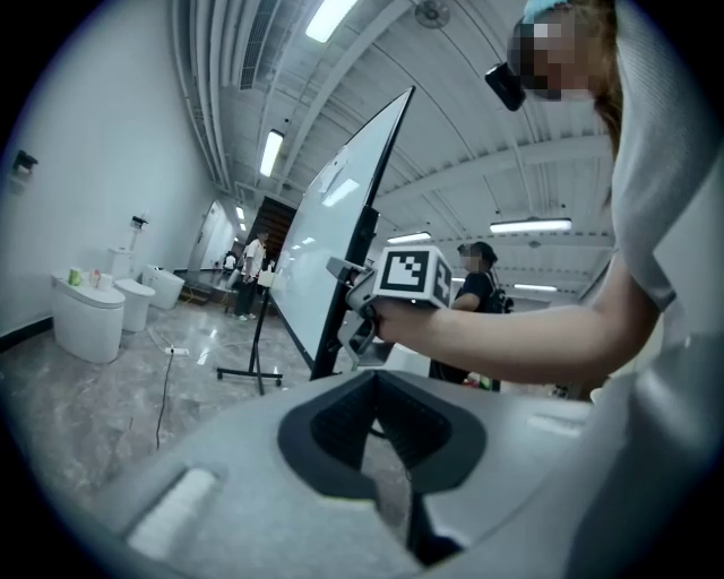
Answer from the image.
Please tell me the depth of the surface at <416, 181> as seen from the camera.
85 in.
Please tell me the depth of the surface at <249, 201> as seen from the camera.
149 in.
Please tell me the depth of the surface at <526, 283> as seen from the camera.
140 in.
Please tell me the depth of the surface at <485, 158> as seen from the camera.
54 in.
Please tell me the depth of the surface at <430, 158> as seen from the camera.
68 in.
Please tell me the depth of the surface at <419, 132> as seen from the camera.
55 in.
